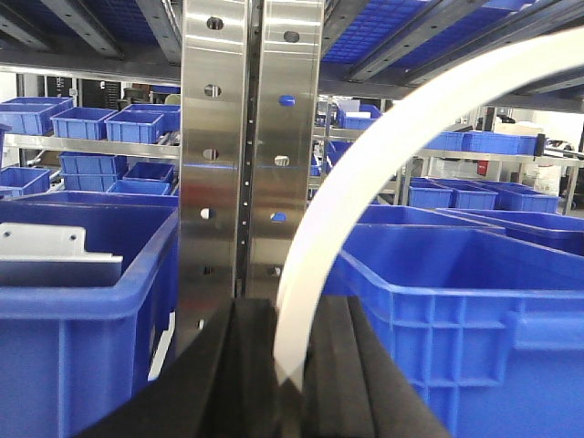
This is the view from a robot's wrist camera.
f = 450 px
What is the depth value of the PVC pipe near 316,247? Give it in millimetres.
100 mm
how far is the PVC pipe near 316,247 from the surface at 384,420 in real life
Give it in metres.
0.039 m
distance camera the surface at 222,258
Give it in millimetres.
358 mm
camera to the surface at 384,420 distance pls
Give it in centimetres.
7.1 cm
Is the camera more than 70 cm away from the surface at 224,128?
No
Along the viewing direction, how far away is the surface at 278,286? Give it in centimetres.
40.8 cm
